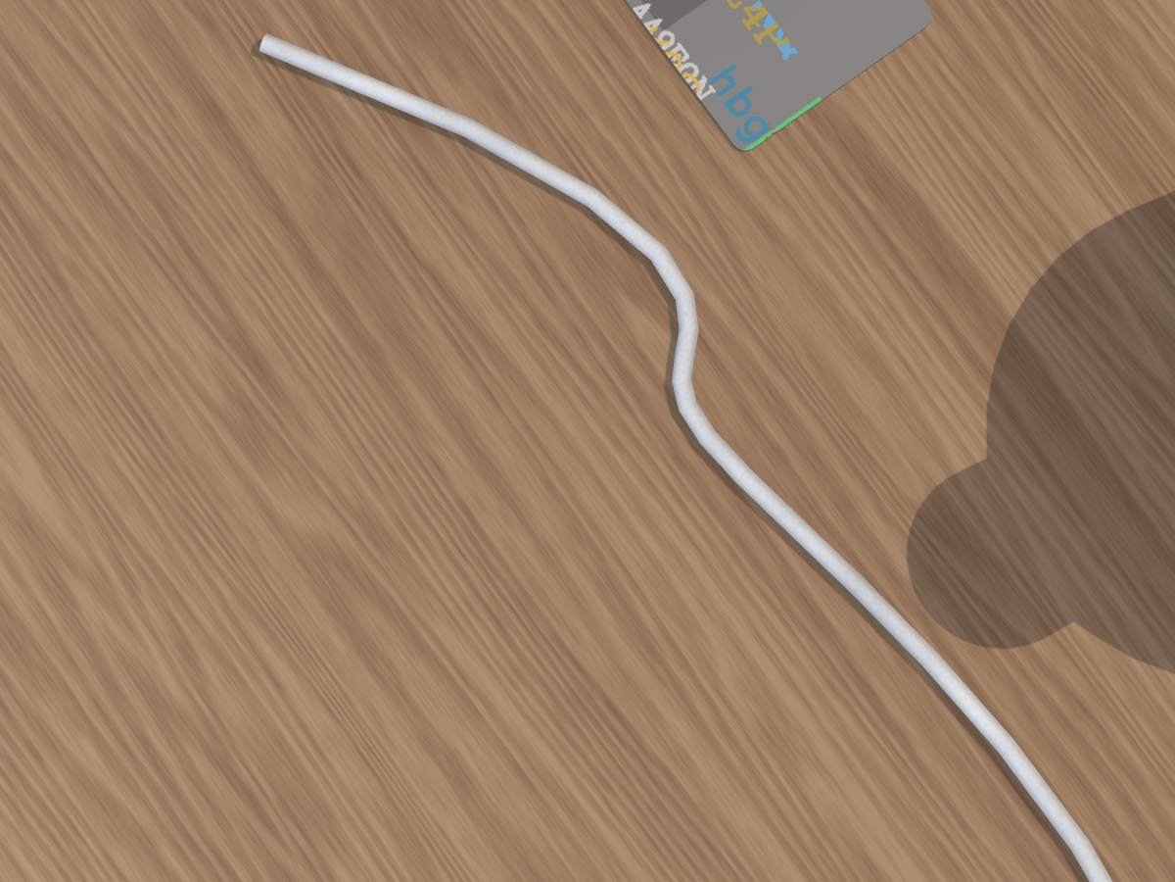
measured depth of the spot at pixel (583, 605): 26.6 inches
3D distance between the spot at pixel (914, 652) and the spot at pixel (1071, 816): 1.9 inches
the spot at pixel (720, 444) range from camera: 26.7 inches
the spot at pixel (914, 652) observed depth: 26.4 inches
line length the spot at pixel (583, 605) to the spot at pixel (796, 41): 5.3 inches
